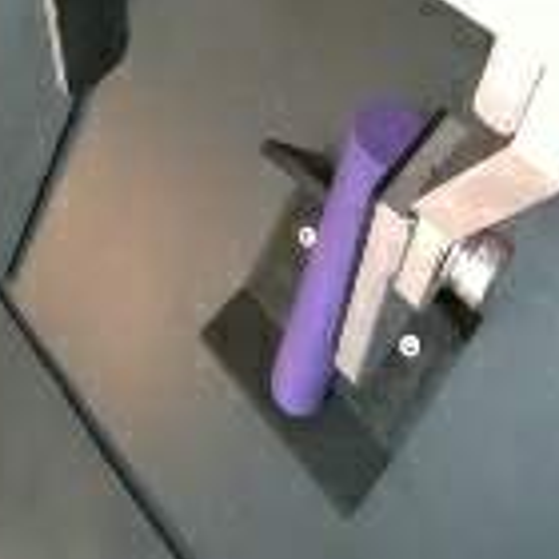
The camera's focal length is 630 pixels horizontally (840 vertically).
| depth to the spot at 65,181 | 18.2 inches |
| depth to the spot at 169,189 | 16.8 inches |
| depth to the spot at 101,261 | 17.8 inches |
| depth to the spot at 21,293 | 19.1 inches |
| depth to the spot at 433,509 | 14.6 inches |
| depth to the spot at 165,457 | 17.3 inches |
